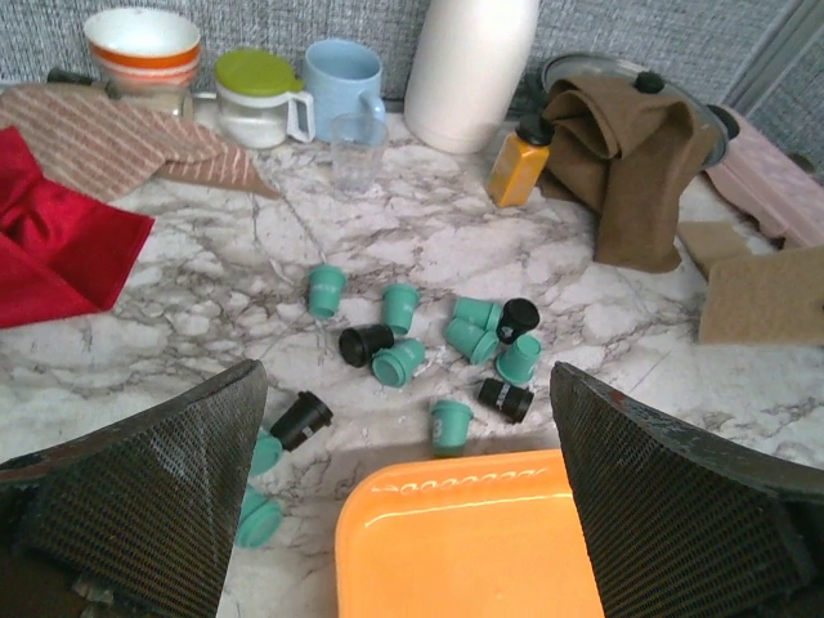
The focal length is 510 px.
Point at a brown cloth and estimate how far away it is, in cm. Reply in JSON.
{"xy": [627, 148], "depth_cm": 53.4}
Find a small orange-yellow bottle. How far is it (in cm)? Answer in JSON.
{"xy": [522, 160], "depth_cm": 56.5}
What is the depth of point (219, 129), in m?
0.589
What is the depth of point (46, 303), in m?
0.392
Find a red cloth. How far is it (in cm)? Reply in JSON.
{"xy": [70, 247], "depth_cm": 45.4}
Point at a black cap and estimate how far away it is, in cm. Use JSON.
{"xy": [519, 318], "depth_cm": 47.0}
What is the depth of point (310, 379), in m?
0.434
